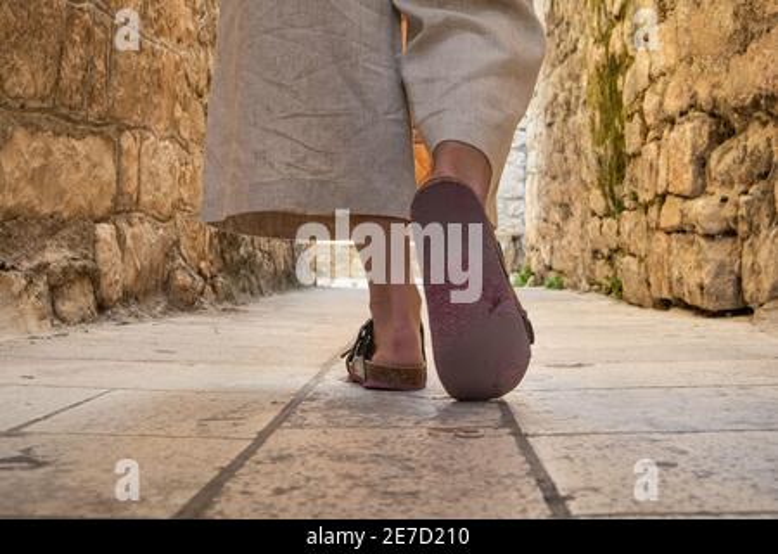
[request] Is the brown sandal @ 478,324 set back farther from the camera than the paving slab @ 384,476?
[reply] Yes.
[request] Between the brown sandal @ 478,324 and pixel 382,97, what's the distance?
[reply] Roughly 0.9 ft.
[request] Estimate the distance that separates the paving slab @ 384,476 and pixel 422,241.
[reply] Roughly 1.1 ft.
